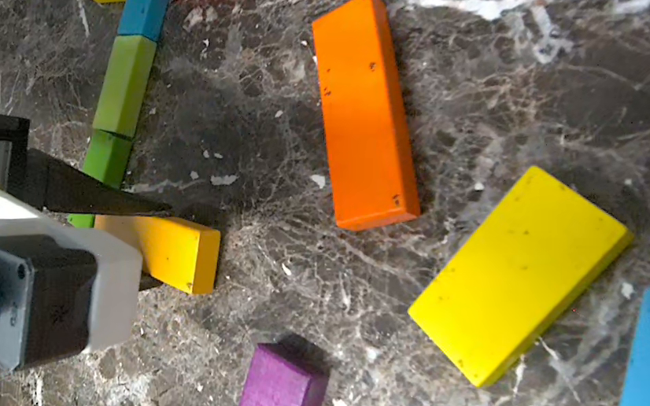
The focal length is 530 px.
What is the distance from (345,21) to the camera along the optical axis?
0.23 metres

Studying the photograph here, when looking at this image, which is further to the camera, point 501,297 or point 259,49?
point 259,49

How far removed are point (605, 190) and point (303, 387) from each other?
11.9cm

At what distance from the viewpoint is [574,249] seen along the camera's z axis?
175 mm

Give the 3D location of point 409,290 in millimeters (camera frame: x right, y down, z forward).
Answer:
(28, 30, 213)

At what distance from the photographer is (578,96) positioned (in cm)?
19.5

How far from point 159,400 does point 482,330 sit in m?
0.17

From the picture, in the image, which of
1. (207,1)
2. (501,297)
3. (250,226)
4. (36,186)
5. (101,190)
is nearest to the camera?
(501,297)

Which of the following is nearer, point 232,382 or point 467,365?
point 467,365

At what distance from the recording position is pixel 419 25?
0.23m

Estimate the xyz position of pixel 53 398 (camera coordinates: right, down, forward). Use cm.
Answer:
(-17.6, 12.0, 32.1)

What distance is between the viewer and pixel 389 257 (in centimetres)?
21.9

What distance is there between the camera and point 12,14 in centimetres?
46.5

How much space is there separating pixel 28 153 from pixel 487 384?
0.19 meters

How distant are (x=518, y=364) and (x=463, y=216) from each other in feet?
0.15

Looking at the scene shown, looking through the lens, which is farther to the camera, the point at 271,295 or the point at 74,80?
the point at 74,80

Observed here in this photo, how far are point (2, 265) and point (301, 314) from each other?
0.13 m

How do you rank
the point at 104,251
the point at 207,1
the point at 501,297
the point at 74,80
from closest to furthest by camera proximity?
the point at 104,251 < the point at 501,297 < the point at 207,1 < the point at 74,80

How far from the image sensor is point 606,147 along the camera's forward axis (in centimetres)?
18.9

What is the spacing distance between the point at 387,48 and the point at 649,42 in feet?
0.27

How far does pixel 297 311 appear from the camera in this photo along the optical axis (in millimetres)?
237

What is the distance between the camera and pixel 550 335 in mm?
189

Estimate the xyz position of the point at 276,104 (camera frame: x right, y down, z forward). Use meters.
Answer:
(-0.026, -0.046, 0.261)
